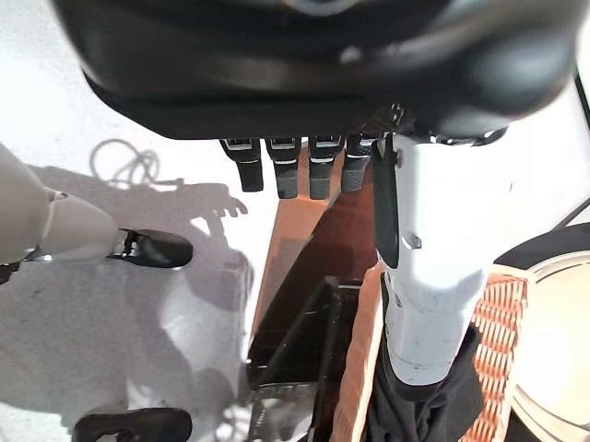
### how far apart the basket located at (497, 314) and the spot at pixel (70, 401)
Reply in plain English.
The estimated distance from the spot at pixel (70, 401) to the basket located at (497, 314) is 0.622 m.

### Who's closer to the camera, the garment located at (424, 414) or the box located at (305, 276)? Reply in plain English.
In the depth comparison of the garment located at (424, 414) and the box located at (305, 276), the closer one is the garment.

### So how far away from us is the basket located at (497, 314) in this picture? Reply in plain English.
The basket located at (497, 314) has a depth from the camera of 0.375 m.

